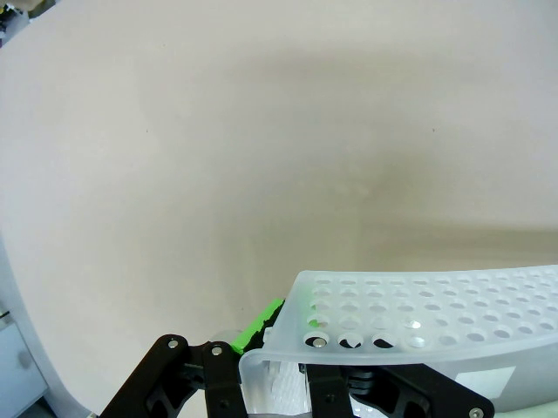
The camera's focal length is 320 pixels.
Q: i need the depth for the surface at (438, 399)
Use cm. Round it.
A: 7 centimeters
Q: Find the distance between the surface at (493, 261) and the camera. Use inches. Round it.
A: 6 inches
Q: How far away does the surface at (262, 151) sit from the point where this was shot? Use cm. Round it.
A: 18 centimeters
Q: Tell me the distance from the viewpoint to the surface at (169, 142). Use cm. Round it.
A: 20 centimeters
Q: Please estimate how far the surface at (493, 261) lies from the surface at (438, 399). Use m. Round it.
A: 0.12 meters
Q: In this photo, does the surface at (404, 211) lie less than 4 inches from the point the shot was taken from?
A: nope
